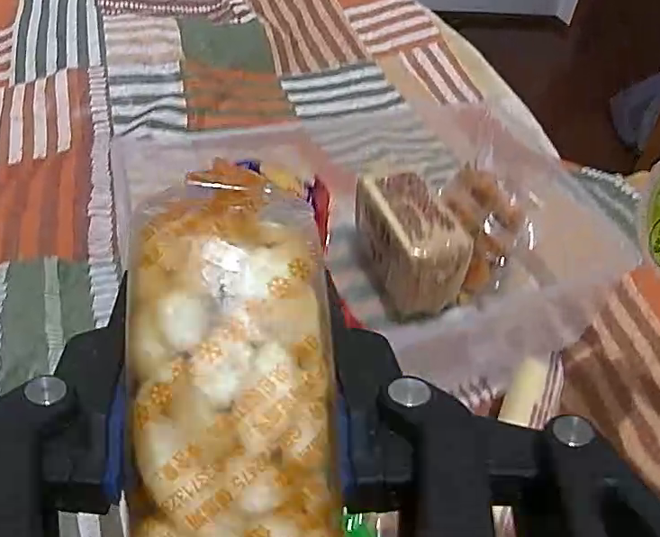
> What's the depth of point [4, 112] in this frame?
[1] 27.3 cm
[2] 121.6 cm
[3] 44.9 cm
[4] 73.9 cm
[3] 44.9 cm
> What's the depth of point [29, 434] in this frame?
[1] 1.5 cm
[2] 6.9 cm
[3] 14.8 cm
[4] 3.2 cm
[2] 6.9 cm
> What's the depth of point [408, 68] in this frame?
[1] 61.3 cm
[2] 109.4 cm
[1] 61.3 cm
> What's the depth of point [446, 294] in this frame?
[1] 16.5 cm
[2] 29.8 cm
[2] 29.8 cm
> What's the depth of point [363, 129] in this frame?
[1] 32.8 cm
[2] 115.0 cm
[3] 61.4 cm
[4] 17.5 cm
[1] 32.8 cm
> What's the depth of point [274, 83] in this frame?
[1] 117.4 cm
[2] 57.7 cm
[3] 40.4 cm
[4] 82.3 cm
[2] 57.7 cm
